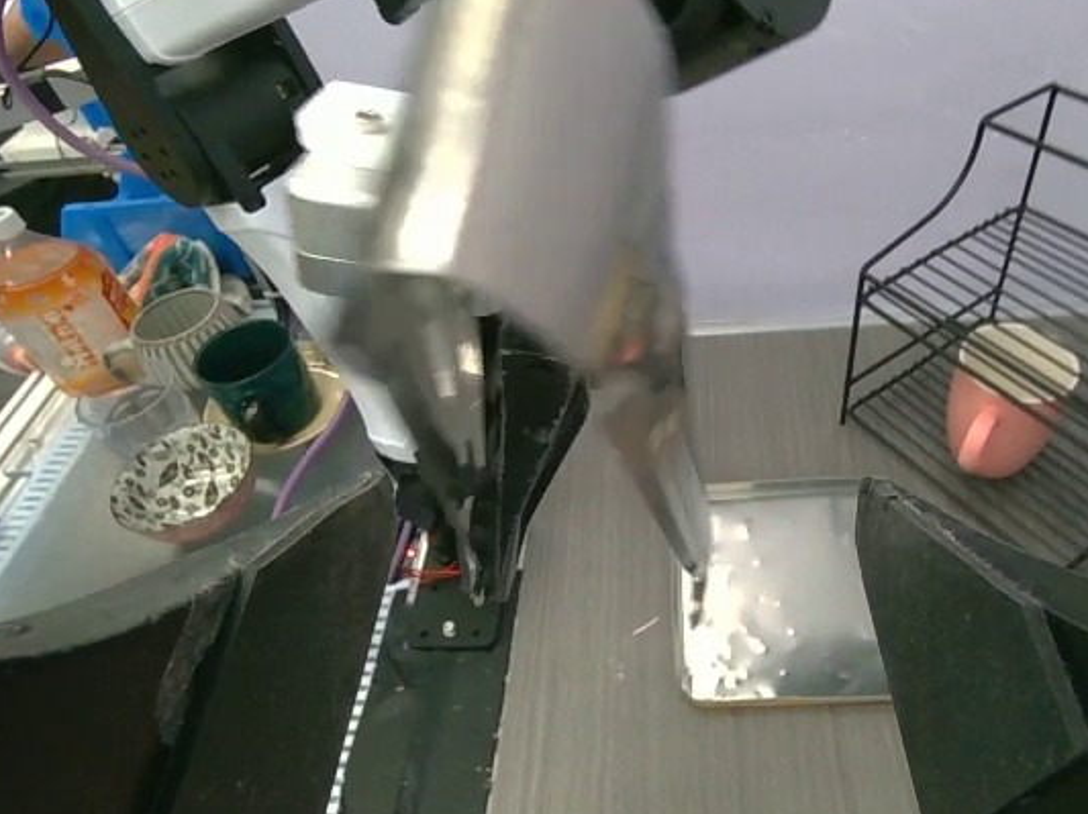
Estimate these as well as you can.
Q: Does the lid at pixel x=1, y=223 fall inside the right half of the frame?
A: No
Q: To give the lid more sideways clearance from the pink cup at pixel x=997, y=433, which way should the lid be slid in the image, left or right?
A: Left
